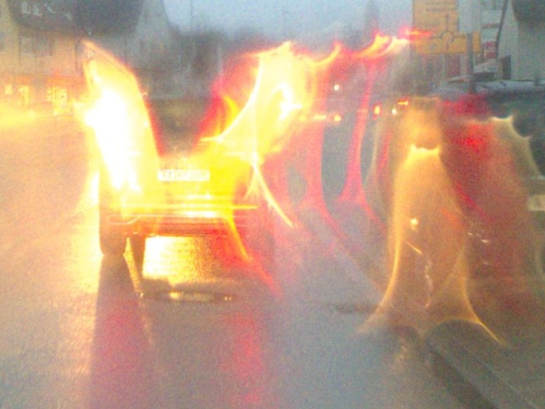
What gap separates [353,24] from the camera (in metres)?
36.1

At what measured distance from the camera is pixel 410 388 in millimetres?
7527

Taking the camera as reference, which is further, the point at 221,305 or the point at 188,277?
the point at 188,277

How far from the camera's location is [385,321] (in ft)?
32.4

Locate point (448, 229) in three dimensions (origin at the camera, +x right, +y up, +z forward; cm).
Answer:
(121, -16, 933)

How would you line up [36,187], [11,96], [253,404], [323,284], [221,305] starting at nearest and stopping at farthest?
[253,404] → [221,305] → [323,284] → [36,187] → [11,96]

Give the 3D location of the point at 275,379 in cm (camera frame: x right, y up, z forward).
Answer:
(1, -95, 764)

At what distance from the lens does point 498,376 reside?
787 cm

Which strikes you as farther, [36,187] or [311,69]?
[311,69]

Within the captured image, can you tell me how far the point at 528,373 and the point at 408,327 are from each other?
170 centimetres

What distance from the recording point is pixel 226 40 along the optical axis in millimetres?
12538

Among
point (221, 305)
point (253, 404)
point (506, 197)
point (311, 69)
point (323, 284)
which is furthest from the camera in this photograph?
point (311, 69)

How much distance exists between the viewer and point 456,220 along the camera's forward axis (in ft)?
30.6

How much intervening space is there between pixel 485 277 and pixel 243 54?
4.08m

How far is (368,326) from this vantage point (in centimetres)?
972

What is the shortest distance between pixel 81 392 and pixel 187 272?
5.22 meters

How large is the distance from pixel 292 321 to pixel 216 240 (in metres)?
2.82

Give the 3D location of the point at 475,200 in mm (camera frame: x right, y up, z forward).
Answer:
(1403, 35, 9310)

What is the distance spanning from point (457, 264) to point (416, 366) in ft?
4.08

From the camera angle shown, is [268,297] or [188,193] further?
[188,193]

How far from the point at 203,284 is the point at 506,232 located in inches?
137

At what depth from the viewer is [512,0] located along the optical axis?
32500 millimetres

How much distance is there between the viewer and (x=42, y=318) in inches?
375
